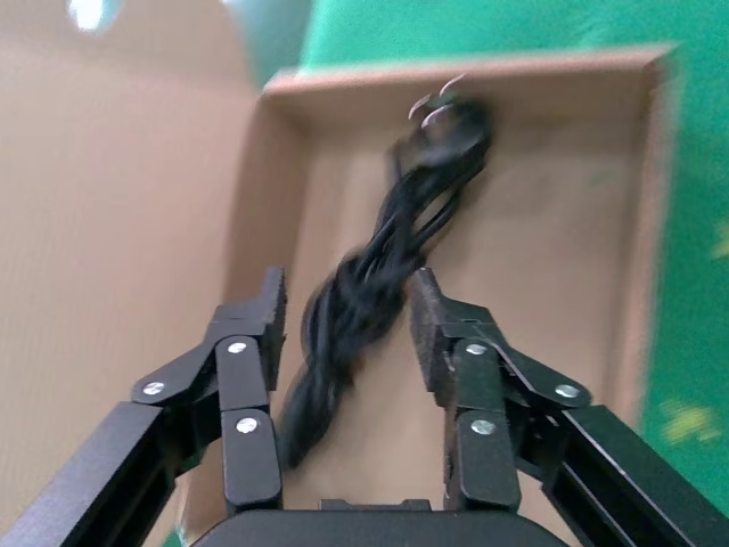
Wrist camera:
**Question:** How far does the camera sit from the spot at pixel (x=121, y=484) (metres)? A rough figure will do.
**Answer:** 0.08 m

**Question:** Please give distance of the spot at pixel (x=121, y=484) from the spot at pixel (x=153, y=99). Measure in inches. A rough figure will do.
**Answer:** 7 in

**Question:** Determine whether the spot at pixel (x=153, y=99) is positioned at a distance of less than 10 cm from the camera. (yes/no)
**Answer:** no

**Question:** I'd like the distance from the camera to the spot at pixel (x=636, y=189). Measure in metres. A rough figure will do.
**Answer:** 0.21 m

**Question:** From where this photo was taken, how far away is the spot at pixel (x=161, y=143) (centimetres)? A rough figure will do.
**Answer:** 22 cm

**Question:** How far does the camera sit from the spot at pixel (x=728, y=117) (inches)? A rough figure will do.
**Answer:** 8 in

